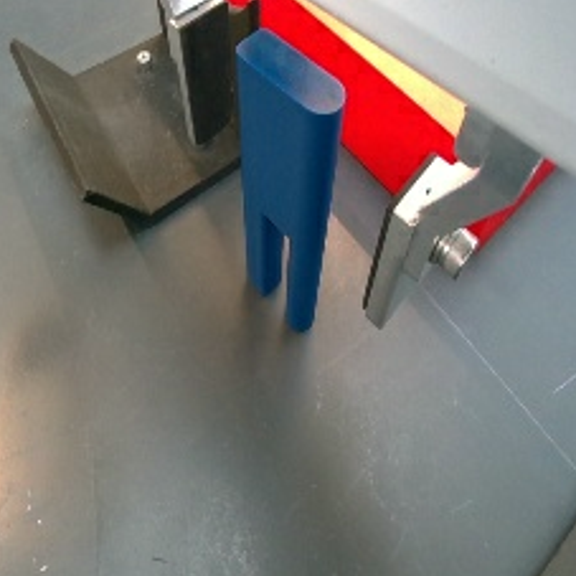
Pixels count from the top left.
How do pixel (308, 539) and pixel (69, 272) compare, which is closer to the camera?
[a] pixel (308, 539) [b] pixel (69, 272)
[a] pixel (308, 539)
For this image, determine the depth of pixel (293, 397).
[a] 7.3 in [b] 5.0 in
[a] 7.3 in
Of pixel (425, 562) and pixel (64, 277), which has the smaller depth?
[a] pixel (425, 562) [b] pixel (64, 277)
[a] pixel (425, 562)
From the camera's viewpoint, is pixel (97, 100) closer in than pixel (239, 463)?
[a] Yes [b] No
[b] No
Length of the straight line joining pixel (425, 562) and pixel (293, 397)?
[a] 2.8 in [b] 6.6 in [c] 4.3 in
[a] 2.8 in
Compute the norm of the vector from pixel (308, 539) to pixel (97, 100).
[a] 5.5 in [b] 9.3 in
[b] 9.3 in
